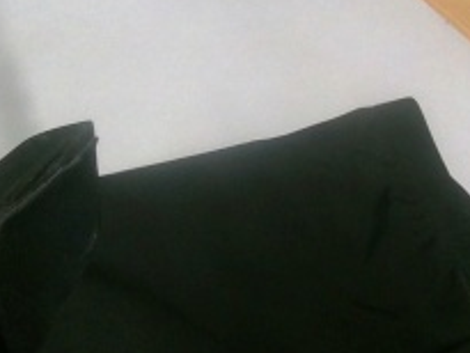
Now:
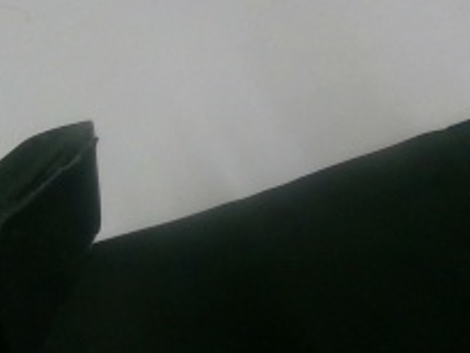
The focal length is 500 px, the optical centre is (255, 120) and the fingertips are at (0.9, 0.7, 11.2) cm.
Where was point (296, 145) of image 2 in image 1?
[254, 121]
